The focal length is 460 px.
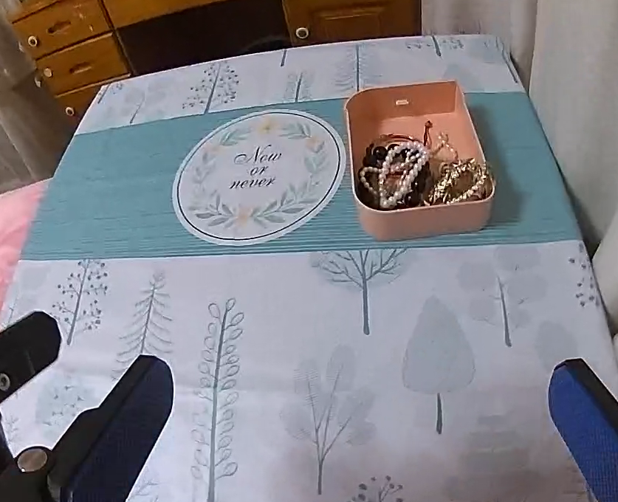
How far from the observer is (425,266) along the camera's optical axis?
0.46m

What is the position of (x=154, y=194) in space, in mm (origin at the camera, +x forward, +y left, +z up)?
(589, 213, 75)

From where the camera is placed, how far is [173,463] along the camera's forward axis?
1.278 ft

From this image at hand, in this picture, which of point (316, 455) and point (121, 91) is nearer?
point (316, 455)

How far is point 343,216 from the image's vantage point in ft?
1.68

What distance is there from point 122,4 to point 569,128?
1.49m

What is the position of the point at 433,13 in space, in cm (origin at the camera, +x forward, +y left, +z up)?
(97.8, -30.1, 59.4)

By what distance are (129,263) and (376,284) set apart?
11.96 inches

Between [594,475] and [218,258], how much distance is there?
18.27 inches

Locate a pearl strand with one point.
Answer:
(401, 173)

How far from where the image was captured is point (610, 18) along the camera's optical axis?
0.32 meters

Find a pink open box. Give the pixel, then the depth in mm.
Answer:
(401,100), 555 mm

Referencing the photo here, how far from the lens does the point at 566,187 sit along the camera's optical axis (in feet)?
1.70

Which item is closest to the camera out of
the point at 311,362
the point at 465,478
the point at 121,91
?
the point at 465,478

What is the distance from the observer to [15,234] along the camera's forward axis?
2.602 ft

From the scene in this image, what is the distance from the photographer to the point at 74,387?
449 millimetres

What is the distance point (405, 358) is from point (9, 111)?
1.91 m

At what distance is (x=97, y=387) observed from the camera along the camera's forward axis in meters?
0.45

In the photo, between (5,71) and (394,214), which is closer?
(394,214)
